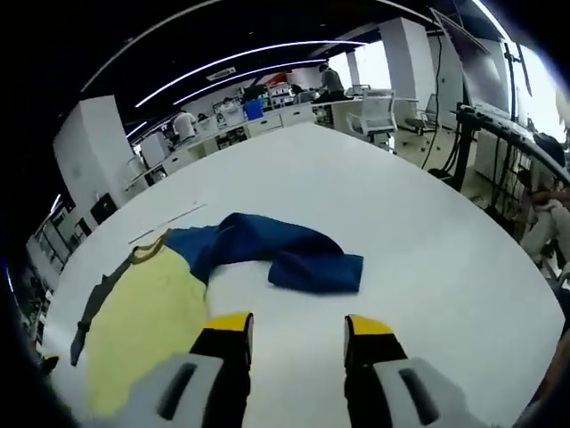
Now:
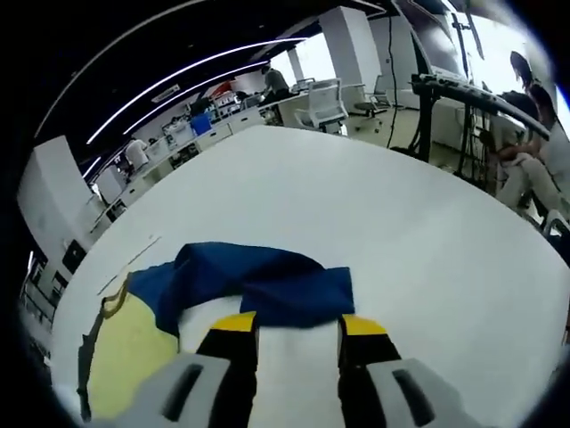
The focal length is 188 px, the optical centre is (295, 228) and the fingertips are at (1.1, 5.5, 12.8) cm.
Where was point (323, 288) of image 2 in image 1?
[339, 267]
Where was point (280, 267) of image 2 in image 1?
[310, 242]
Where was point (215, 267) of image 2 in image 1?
[255, 235]
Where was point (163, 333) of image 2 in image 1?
[193, 282]
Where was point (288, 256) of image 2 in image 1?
[317, 235]
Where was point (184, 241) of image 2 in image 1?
[232, 210]
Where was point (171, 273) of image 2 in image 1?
[213, 234]
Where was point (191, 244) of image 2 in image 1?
[238, 213]
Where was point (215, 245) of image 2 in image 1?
[260, 218]
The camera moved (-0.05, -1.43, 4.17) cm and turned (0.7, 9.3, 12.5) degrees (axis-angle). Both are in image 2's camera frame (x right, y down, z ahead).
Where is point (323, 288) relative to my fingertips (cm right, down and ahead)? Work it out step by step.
Same point in image 1: (339, 267)
Lens distortion: small
Corrected for the turn = (339, 267) rotated by (-0.7, -9.3, -12.5) degrees = (315, 261)
Shift in y = 261 - 288 = -27 px
Pixels from centre = 261 - 228 = 33 px
Depth = (focal length · move down - pixels from centre · move ahead) / shift = (188 · (-1.43) - 33 · 4.17) / (-27) = (-268.84 - 137.61) / (-27) = -406.45 / (-27) = 15.1 cm
Right of the camera ≈ 2.3 cm
Down from the camera ≈ 5.0 cm
From the fingertips = (right, down, depth) - fingertips = (2.3, 5.0, 15.1) - (1.1, 5.5, 12.8) = (1.2, -0.5, 2.3) cm
Between the fingers? no
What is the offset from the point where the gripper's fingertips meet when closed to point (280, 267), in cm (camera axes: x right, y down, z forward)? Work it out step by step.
Same point in image 1: (310, 242)
Lens distortion: small
Corrected for the turn = (310, 242) rotated by (-0.7, -9.3, -12.5) degrees = (283, 244)
Shift in y = 244 - 267 = -23 px
Pixels from centre = 244 - 228 = 16 px
Depth = (focal length · move down - pixels from centre · move ahead) / shift = (188 · (-1.43) - 16 · 4.17) / (-23) = (-268.84 - 66.72) / (-23) = -335.56 / (-23) = 14.6 cm
Right of the camera = (x - centre x) · depth / focal length = (280 - 295) · 14.6 / 188 = -1.2 cm
Down from the camera = (y - centre y) · depth / focal length = (267 - 228) · 14.6 / 188 = 3.0 cm
From the fingertips = (right, down, depth) - fingertips = (-1.2, 3.0, 14.6) - (1.1, 5.5, 12.8) = (-2.3, -2.5, 1.8) cm
Between the fingers? no
